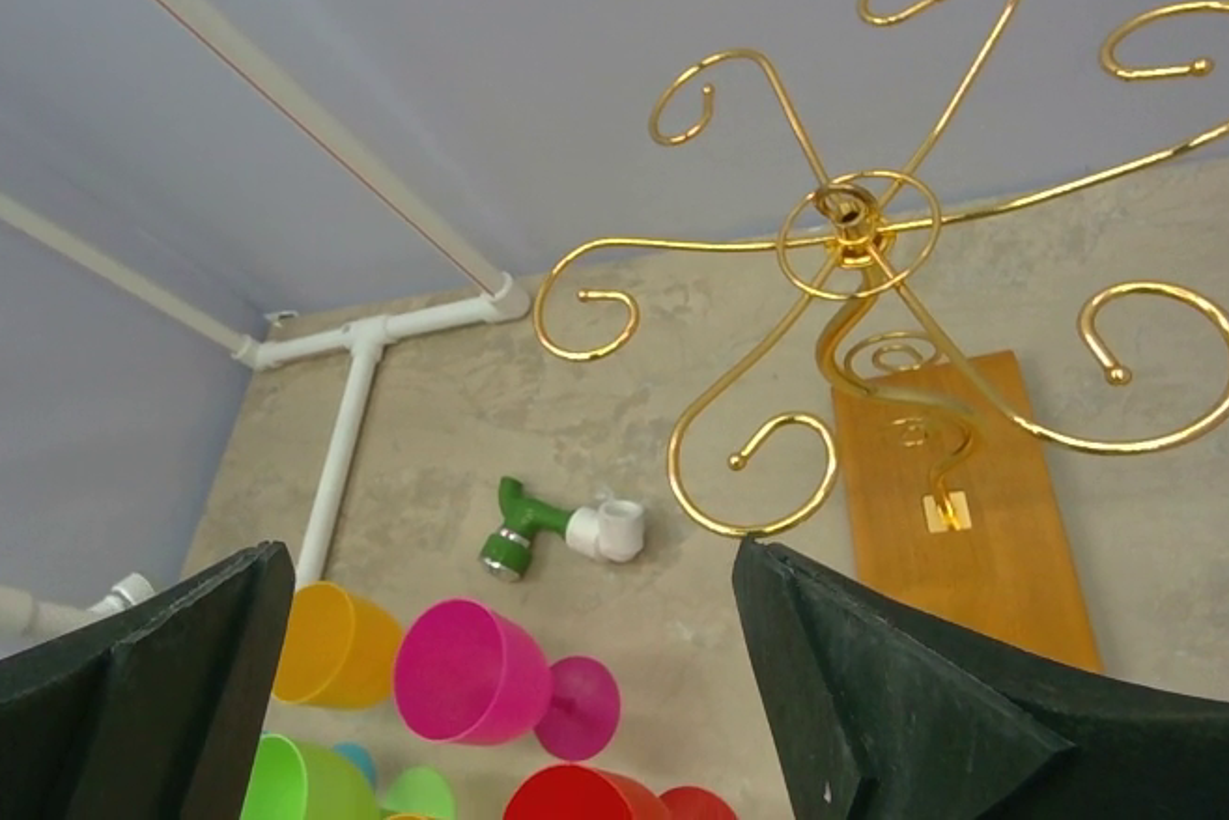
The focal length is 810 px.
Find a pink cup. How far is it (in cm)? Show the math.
Position in the image: (473, 680)
Endpoints: (395, 672), (550, 672)
Span in the image = 550 − 395 = 155 px
Real span ≈ 9.8 cm
Depth = focal length × real span ÷ span in the image = 810 × 9.8 ÷ 155 = 51.2 cm
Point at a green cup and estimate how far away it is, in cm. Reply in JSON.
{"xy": [309, 783], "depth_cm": 50.1}
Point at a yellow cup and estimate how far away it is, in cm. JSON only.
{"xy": [348, 650], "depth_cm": 54.0}
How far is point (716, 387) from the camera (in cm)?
62.0
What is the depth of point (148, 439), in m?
0.94
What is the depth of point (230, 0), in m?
0.61
